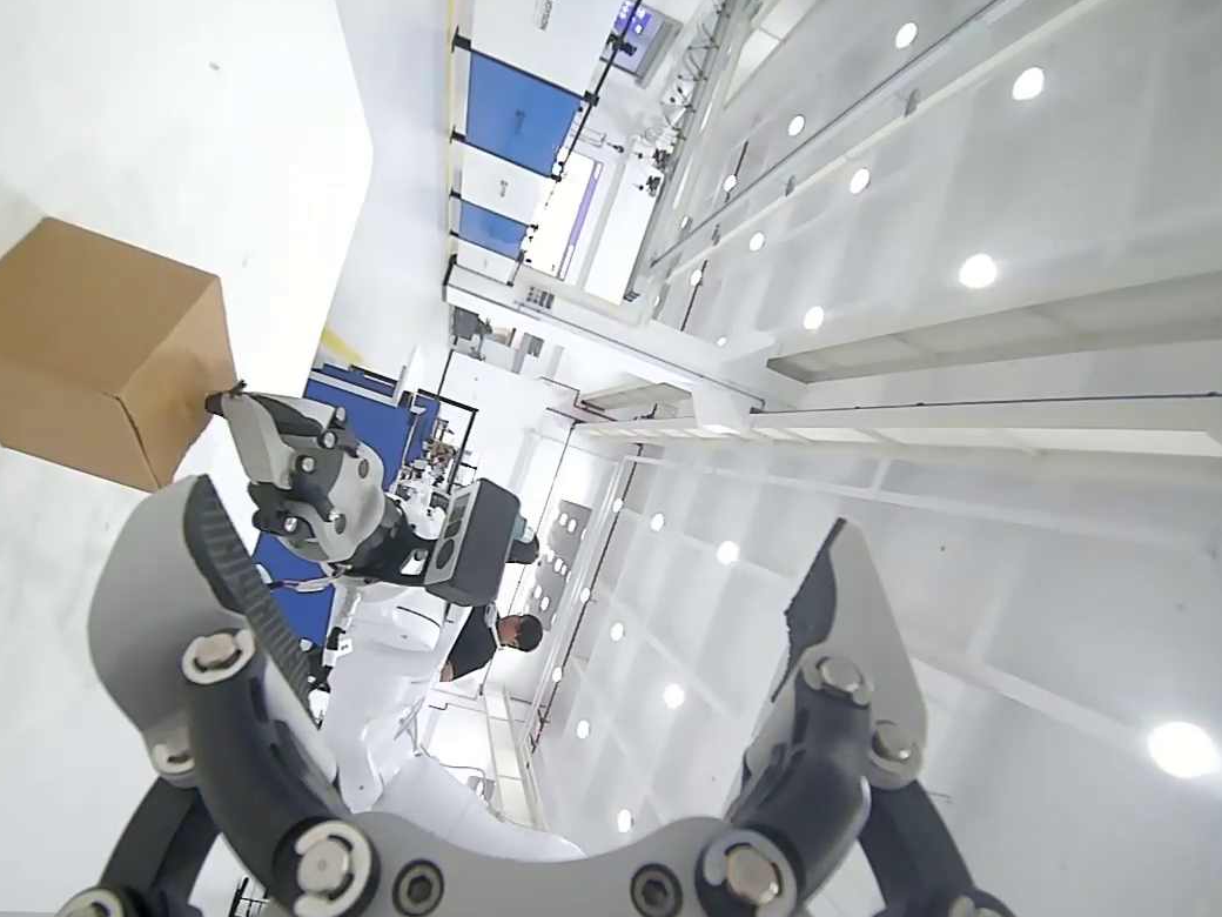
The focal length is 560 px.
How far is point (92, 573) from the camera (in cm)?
38.8
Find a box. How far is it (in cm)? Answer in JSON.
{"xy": [82, 345], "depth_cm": 22.3}
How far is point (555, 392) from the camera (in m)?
7.050
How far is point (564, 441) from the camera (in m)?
7.242
